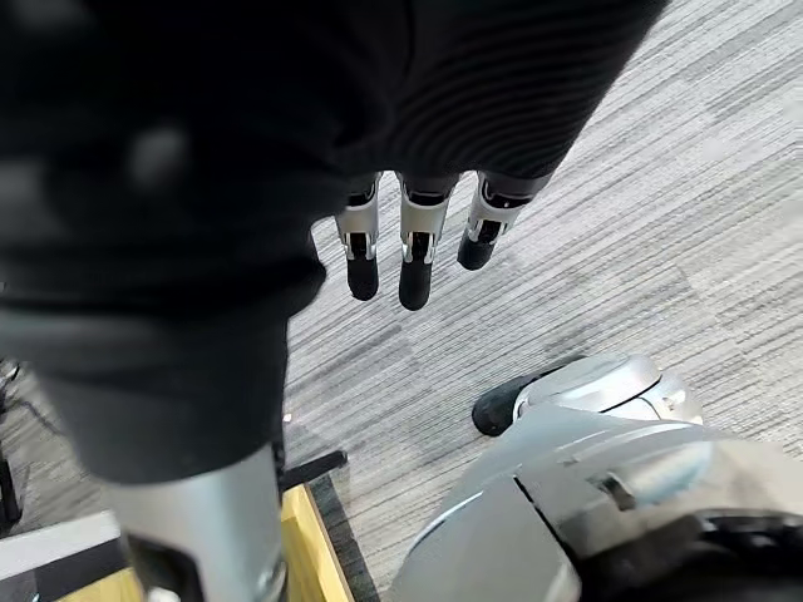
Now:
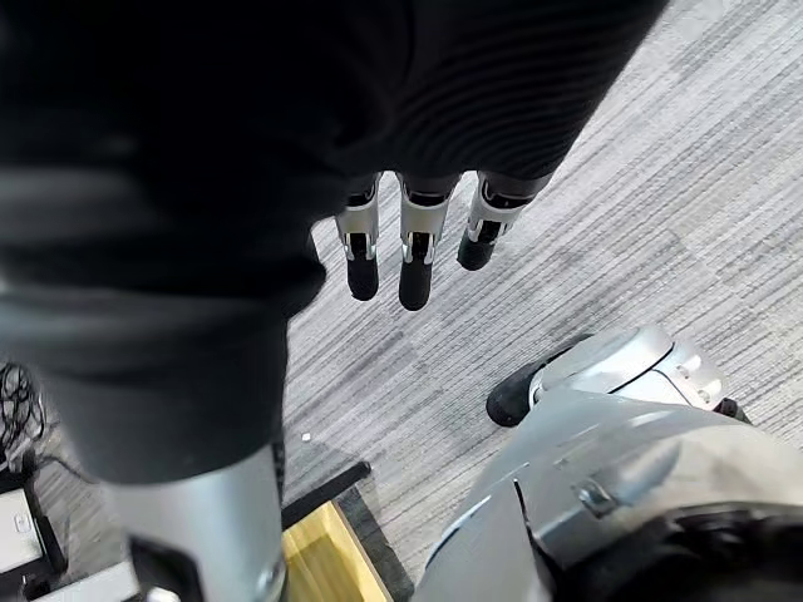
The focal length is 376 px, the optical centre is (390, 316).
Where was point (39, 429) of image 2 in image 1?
[14, 371]
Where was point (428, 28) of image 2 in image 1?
on the gripper
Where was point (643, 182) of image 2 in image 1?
[660, 216]
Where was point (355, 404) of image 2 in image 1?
[342, 392]
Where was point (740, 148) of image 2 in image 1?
[760, 198]
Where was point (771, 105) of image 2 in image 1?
[796, 162]
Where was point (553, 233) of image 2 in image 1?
[566, 252]
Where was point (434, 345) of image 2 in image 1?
[430, 344]
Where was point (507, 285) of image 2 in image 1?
[511, 295]
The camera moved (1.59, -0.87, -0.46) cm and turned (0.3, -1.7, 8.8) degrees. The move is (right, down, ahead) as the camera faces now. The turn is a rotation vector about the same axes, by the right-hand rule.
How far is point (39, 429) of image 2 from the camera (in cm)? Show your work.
Same point in image 1: (14, 371)
Lens distortion: small
With the camera's turn undone = (14, 371) rotated by (-0.3, 1.7, -8.8) degrees = (48, 426)
Parallax in x = 48 - 39 = 9 px, too small to triangulate
Depth by eye ≈ 91.8 cm
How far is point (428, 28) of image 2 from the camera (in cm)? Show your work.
Same point in image 1: it moves with the camera, so can't triangulate
Depth by eye ≈ 4.7 cm
